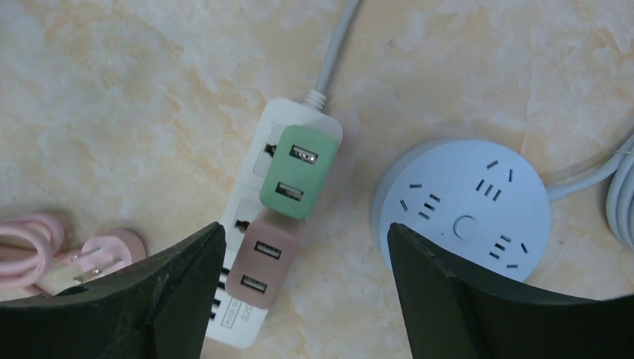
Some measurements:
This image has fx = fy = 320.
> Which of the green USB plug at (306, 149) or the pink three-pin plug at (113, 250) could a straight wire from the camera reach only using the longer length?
the pink three-pin plug
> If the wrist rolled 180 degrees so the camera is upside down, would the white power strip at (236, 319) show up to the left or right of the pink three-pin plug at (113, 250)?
left
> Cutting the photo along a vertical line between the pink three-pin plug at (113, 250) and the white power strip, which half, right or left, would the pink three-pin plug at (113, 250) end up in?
left
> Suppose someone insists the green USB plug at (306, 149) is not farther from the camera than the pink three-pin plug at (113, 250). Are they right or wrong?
right
